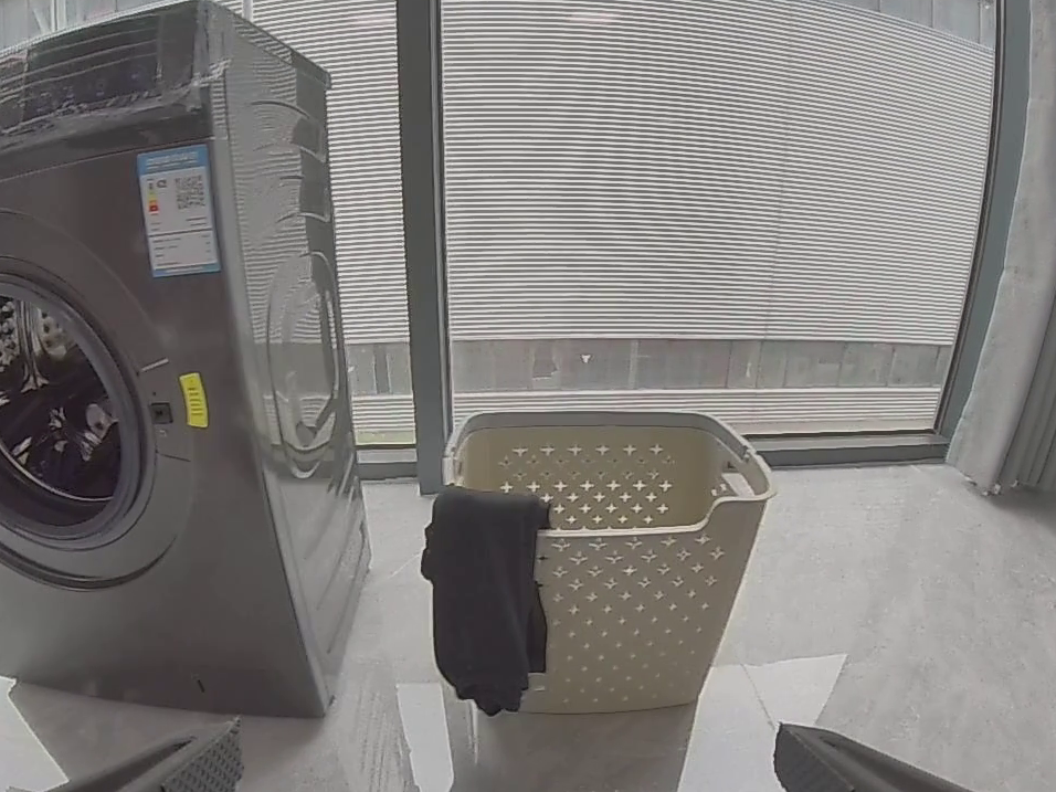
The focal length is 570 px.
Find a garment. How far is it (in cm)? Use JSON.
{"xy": [481, 540], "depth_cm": 57.2}
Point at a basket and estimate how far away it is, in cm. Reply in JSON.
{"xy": [657, 498], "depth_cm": 85.0}
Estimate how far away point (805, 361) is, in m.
1.362
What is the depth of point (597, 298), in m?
1.263
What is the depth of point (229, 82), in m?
0.422
